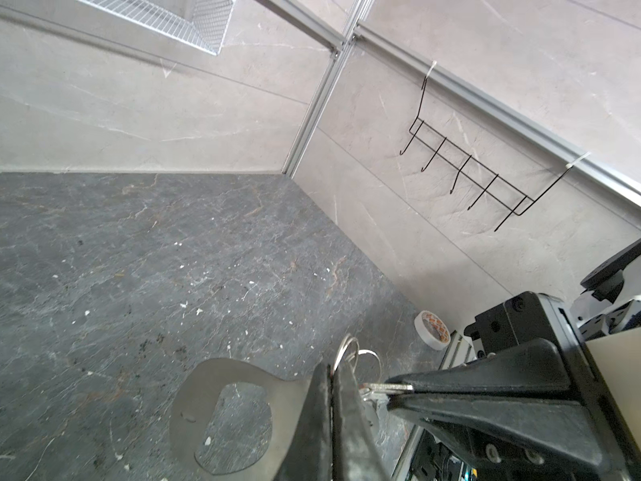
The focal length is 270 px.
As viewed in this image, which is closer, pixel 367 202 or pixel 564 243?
pixel 564 243

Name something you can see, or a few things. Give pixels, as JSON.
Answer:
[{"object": "flat grey keyring", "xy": [240, 373]}]

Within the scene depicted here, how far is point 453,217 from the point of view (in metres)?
0.697

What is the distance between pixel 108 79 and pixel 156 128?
116mm

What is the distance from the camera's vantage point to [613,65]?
47.4 cm

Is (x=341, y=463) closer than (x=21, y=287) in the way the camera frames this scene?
Yes

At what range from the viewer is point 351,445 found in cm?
6.6

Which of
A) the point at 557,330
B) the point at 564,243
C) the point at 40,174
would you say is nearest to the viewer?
the point at 557,330

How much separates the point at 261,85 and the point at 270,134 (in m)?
0.147

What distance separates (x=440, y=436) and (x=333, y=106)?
2.878 feet

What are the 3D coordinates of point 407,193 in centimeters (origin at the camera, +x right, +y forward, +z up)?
(25.4, 76.4, 12.9)

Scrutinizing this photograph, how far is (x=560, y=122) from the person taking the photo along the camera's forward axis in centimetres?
53.5

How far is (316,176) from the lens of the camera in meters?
0.947

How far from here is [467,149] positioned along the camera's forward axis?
648 mm

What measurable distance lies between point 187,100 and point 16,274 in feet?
1.375

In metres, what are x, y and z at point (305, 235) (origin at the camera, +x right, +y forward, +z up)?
(-0.040, 0.732, 0.015)

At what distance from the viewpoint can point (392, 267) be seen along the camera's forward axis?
2.730ft

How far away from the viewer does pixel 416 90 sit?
696 mm
